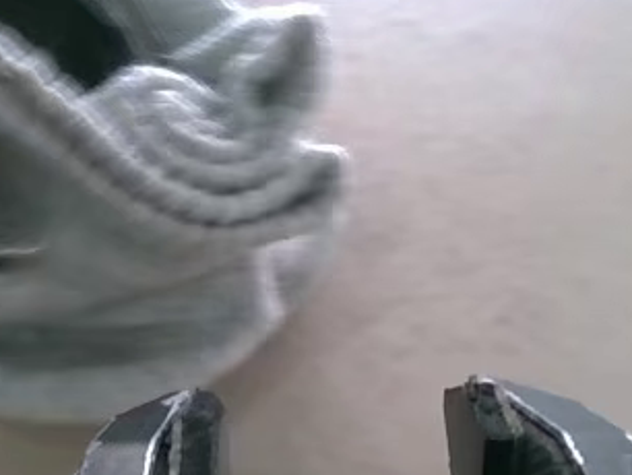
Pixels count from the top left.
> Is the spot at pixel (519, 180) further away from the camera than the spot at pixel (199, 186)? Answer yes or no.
yes
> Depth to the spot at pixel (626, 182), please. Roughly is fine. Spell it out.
twenty centimetres
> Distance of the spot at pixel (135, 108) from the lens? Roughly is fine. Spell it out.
fourteen centimetres
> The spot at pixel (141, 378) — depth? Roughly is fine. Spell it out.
fifteen centimetres
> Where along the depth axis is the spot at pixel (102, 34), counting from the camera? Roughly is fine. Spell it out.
fifteen centimetres
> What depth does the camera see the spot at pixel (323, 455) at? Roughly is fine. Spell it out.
fifteen centimetres
